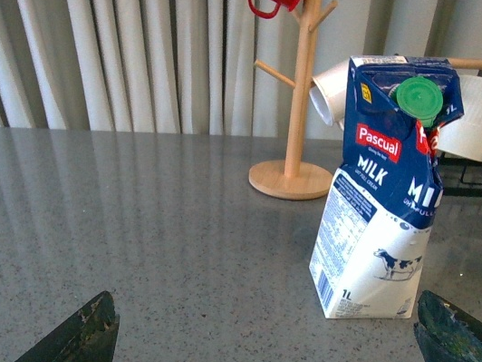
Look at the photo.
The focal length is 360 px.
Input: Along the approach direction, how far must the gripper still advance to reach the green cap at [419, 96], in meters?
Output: 0.155m.
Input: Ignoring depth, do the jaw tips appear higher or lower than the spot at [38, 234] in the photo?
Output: Lower.
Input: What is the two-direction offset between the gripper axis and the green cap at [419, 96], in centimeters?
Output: Right by 11.1cm, then up by 2.4cm.
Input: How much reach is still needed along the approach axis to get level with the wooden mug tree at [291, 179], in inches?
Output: 16.3in.
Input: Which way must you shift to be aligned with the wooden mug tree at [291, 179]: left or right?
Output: Right.
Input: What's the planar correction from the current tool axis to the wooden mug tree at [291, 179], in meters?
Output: Right by 0.086m, then down by 0.144m.
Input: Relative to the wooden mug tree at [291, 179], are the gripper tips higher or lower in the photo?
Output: Lower.
